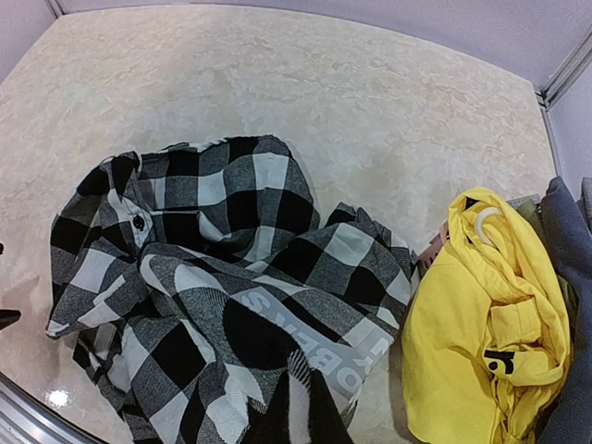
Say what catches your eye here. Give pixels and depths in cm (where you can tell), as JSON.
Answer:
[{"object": "checked shirt", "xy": [231, 277]}, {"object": "bright yellow garment", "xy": [481, 324], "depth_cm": 19.7}]

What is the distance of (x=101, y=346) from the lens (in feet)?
0.87

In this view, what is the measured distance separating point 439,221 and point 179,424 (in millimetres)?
333

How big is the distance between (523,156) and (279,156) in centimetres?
37.2

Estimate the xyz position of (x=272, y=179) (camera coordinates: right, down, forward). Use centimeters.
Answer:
(-2.5, -4.0, 31.2)

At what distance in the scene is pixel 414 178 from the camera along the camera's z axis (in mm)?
366

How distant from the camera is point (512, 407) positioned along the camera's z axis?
17.1 cm

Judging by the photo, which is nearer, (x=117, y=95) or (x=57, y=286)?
(x=57, y=286)

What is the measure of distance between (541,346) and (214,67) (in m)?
0.51

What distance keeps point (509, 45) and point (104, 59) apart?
747 mm

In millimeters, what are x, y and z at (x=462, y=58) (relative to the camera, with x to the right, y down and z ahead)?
(301, -294, 468)

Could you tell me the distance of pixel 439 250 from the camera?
263 mm

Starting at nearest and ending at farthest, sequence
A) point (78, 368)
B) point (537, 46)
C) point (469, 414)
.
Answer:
point (469, 414) → point (78, 368) → point (537, 46)

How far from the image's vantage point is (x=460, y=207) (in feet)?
0.74

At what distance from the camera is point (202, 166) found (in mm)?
348

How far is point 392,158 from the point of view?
375 mm

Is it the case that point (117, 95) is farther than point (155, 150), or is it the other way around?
point (117, 95)

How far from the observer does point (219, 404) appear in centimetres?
14.0
